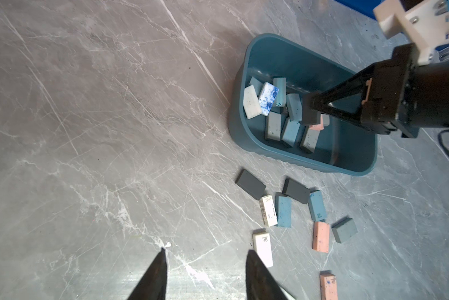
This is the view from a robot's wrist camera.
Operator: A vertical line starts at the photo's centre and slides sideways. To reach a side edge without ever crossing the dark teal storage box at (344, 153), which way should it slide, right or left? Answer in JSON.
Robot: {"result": "left"}
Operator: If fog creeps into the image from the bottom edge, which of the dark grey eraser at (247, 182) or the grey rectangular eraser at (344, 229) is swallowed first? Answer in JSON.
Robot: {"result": "the grey rectangular eraser"}
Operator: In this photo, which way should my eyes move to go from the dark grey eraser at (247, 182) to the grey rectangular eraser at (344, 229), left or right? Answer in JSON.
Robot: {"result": "right"}
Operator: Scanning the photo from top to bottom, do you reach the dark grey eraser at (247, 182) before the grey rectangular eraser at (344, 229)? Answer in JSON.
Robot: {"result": "yes"}
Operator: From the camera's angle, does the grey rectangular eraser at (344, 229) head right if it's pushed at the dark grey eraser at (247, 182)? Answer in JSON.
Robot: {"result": "no"}
